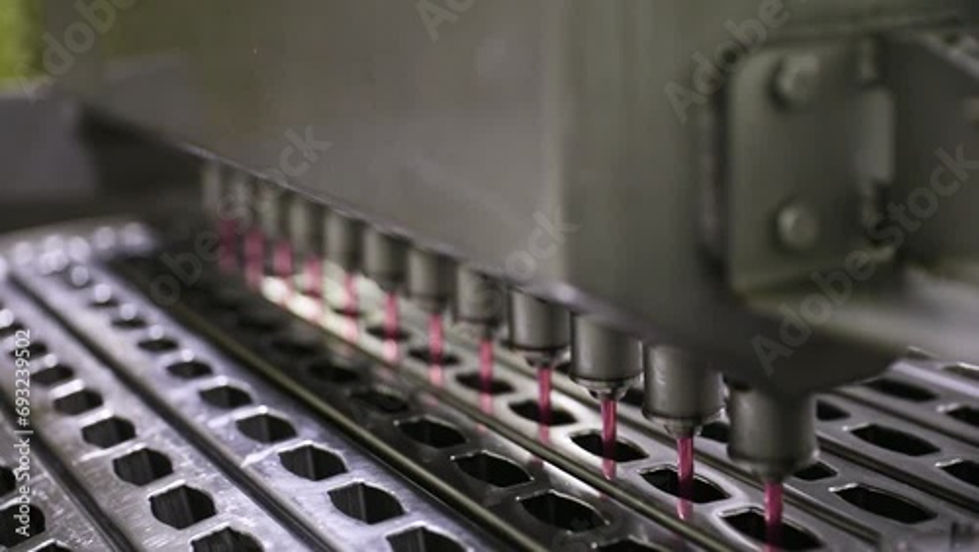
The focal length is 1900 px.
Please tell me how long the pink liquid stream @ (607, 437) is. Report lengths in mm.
46 mm
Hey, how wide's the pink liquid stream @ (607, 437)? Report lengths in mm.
8 mm
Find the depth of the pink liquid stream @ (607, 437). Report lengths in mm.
1116 mm
